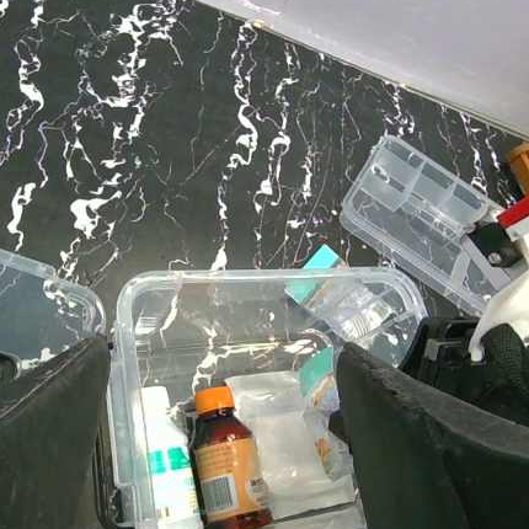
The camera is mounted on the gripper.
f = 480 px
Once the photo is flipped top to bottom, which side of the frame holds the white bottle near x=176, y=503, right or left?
left
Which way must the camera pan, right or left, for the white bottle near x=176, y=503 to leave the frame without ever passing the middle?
right
